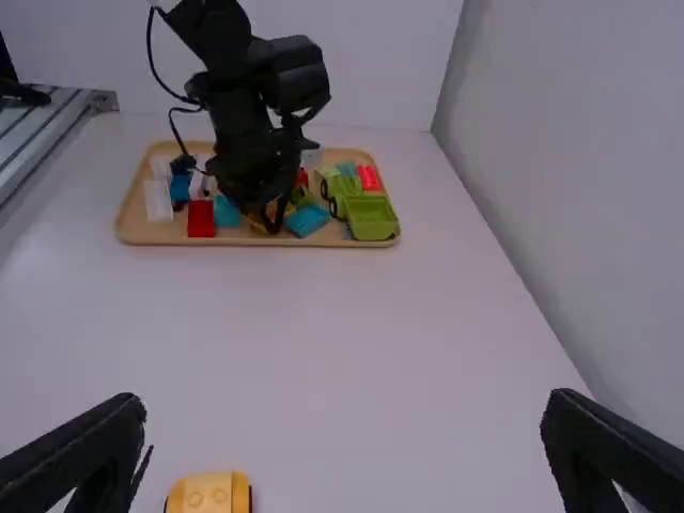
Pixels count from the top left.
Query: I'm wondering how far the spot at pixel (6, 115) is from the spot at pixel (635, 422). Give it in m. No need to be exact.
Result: 0.93 m.
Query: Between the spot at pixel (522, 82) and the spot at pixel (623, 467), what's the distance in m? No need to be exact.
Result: 0.66 m.
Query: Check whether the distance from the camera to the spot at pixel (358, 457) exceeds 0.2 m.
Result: Yes.
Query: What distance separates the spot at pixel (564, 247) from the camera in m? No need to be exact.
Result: 0.52 m.
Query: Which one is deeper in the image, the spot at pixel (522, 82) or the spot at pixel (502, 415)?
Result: The spot at pixel (522, 82).
